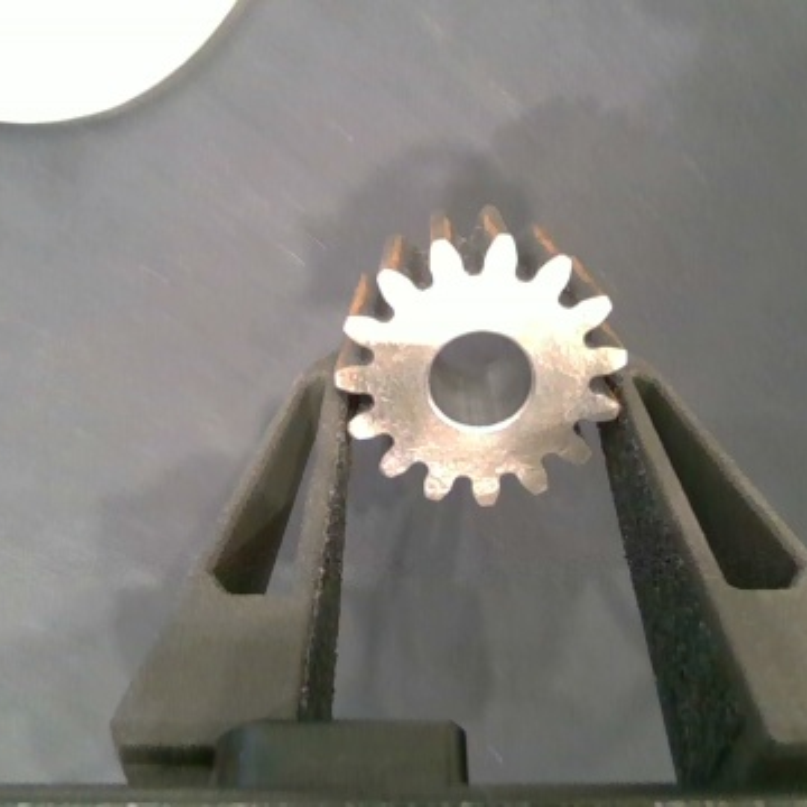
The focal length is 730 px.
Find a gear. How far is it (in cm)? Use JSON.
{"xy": [451, 303], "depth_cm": 9.9}
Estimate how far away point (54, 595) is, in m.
0.23
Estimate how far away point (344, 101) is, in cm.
18.5
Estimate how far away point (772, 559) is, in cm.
8.1
